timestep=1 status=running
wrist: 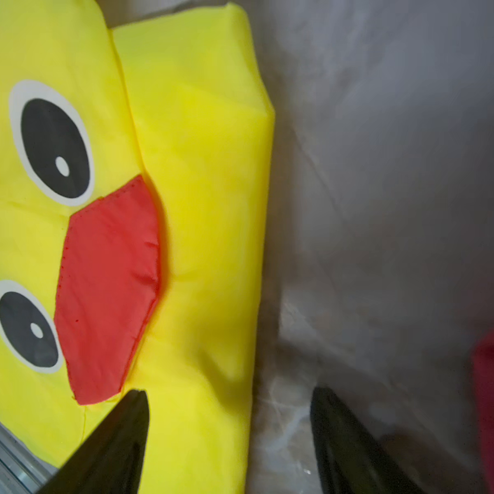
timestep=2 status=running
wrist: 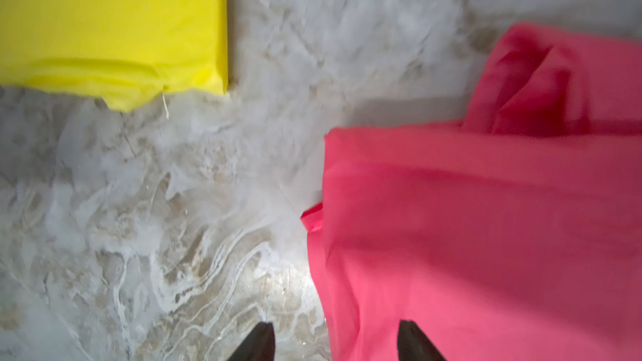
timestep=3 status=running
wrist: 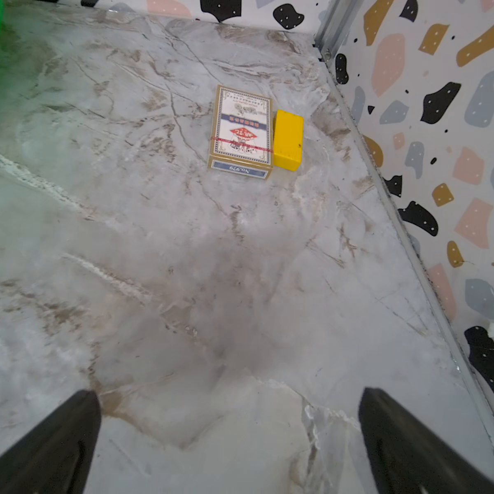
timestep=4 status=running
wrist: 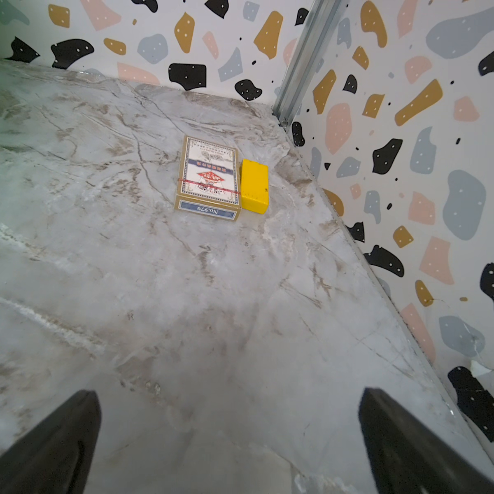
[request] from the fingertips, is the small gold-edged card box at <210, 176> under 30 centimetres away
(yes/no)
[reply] Yes
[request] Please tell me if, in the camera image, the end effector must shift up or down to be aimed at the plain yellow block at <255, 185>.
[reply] Up
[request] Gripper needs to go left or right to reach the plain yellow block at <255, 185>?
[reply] Right
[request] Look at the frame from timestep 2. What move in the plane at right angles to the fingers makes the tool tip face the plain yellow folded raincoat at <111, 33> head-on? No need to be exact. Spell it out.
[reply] Sixteen centimetres to the left; eleven centimetres up
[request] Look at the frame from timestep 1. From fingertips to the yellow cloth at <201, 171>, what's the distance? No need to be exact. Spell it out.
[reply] Seven centimetres
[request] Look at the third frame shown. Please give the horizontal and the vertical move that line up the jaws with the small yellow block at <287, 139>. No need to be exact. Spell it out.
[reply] Five centimetres to the right; five centimetres up
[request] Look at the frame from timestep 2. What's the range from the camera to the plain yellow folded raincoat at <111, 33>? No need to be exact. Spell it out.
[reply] Sixteen centimetres
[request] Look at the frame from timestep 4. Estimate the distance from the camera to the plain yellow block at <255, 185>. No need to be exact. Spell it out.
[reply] Twenty-eight centimetres
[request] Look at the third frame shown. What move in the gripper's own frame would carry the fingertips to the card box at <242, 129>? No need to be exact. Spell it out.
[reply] One centimetre to the right; six centimetres up; twenty-two centimetres forward
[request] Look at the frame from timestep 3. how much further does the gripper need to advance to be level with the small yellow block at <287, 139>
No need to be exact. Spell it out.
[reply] Twenty-three centimetres
